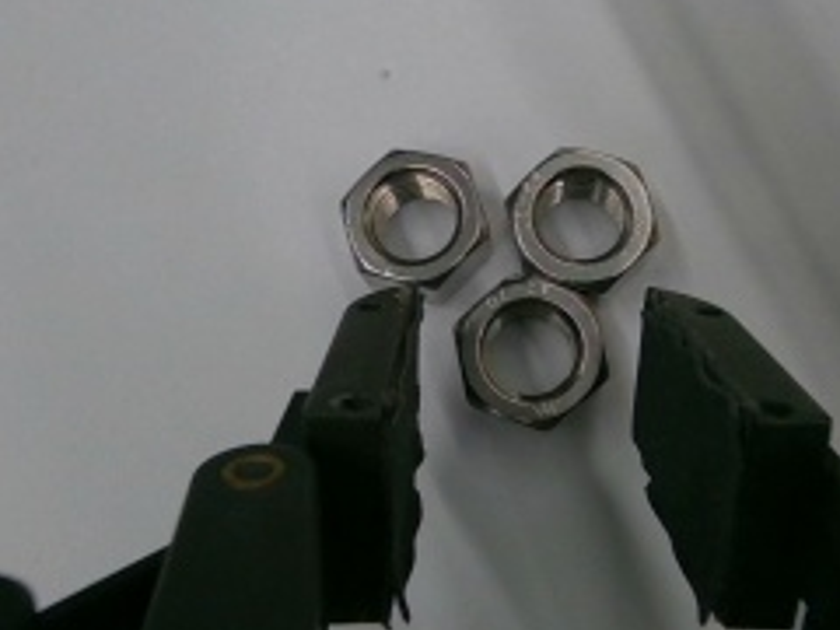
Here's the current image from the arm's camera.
The estimated width of the silvery hexagonal steel nut at 411,176 is 0.8 inches.
